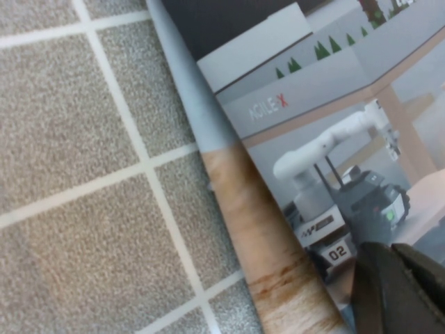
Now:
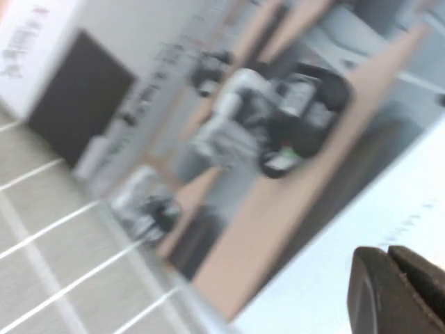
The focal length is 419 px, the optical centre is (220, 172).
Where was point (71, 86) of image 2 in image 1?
out of view
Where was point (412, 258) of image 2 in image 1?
on the gripper
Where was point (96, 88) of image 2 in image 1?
out of view
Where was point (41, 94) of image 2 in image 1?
out of view
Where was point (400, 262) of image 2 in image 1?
on the gripper
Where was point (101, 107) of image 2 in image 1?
out of view
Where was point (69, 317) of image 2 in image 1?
out of view
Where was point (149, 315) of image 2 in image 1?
out of view
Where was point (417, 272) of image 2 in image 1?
on the gripper
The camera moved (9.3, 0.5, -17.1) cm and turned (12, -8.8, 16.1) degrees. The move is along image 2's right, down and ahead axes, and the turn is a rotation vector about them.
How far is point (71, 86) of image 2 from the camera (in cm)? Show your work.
Match in image 1: out of view, so can't triangulate
Depth ≈ 33.7 cm
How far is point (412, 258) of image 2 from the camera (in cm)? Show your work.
Match in image 1: it moves with the camera, so can't triangulate
Depth ≈ 10.2 cm
